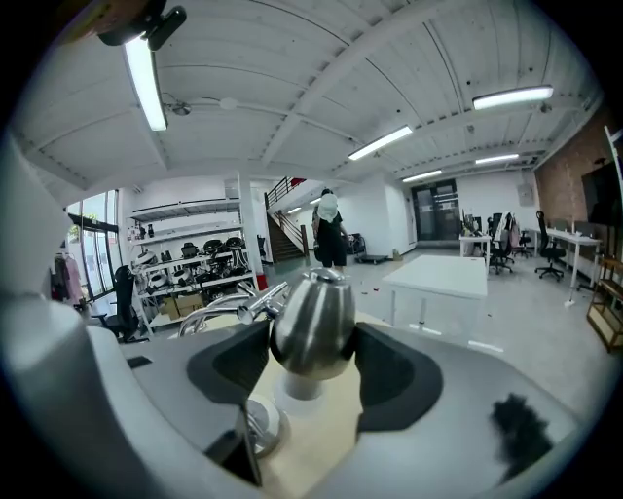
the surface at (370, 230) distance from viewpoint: 472 centimetres.
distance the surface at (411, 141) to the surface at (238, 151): 349 centimetres.
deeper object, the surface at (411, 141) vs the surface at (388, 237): The surface at (388, 237).
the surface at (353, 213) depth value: 510 centimetres.
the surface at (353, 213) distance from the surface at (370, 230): 88 centimetres.
